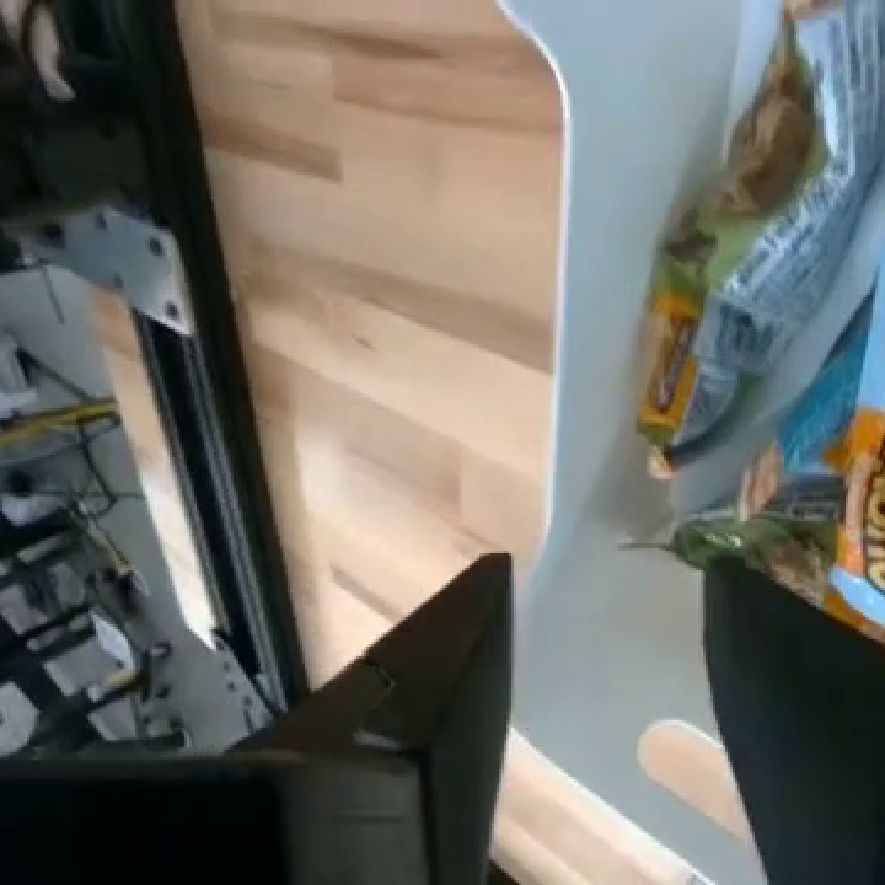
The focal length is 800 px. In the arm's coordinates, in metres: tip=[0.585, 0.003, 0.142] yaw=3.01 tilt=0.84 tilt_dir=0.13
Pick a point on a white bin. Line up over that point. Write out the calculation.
White bin: pixel (657, 60)
Where the gripper would land: (840, 433)
Error right in the image ≈ -0.052 m
Error up in the image ≈ 0.058 m
Image right, in the arm's axes = (cos(yaw), sin(yaw)) = (cos(3.01), sin(3.01)) = (-0.991, 0.131)
Image up, in the arm's axes = (-sin(yaw), cos(yaw)) = (-0.131, -0.991)
Move = error right × image right + error up × image up = -0.052 × (-0.991, 0.131) + 0.058 × (-0.131, -0.991) = (0.044, -0.064) m
New position = tip + move = (0.585, 0.003) + (0.044, -0.064) = (0.629, -0.061) m
Length of the move = √(0.044² + (-0.064)²) = 0.078 m
Lined up before the move (within 0.02 m)? 0.078 ≥ 0.02, so no
